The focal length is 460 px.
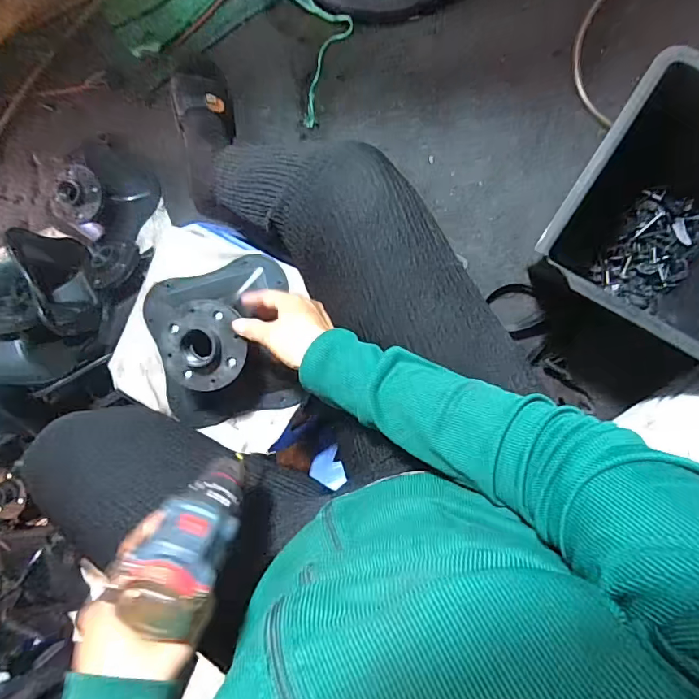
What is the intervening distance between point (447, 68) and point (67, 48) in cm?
67.6

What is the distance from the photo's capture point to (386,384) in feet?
1.225

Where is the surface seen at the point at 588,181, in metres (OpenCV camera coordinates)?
(0.259, -0.182, 0.495)

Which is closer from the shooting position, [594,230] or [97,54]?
[594,230]

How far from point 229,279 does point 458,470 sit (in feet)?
1.165

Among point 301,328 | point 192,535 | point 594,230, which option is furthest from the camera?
point 594,230

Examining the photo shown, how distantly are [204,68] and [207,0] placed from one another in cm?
12.0

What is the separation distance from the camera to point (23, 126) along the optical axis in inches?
33.60

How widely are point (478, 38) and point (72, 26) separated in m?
0.709

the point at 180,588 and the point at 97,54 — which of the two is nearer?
the point at 180,588

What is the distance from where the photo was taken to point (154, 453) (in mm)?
551

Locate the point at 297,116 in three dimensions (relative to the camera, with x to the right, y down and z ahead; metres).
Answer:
(-0.090, -0.407, 0.799)

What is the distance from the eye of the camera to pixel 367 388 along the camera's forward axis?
37.5 cm

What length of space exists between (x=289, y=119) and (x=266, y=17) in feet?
0.609

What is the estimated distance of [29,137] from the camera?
85.9cm

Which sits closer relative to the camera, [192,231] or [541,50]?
[192,231]

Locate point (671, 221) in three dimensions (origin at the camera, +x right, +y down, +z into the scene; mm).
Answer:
(471, -187, 669)

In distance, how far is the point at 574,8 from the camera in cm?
70.7

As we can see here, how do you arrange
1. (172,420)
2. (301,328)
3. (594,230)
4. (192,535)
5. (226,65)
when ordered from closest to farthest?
(192,535) < (301,328) < (172,420) < (594,230) < (226,65)

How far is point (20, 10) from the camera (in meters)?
0.809

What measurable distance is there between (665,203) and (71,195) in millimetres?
930

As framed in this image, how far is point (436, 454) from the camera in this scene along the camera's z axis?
1.170 feet

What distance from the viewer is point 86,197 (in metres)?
0.755
